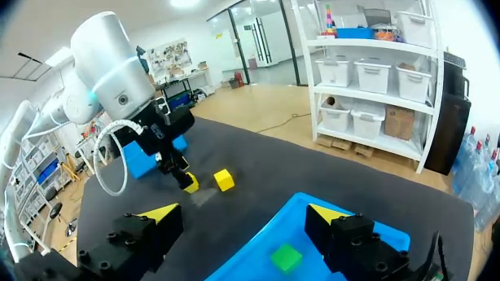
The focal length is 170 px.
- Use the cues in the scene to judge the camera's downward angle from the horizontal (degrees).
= 30
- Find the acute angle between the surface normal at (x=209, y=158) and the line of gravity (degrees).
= 0
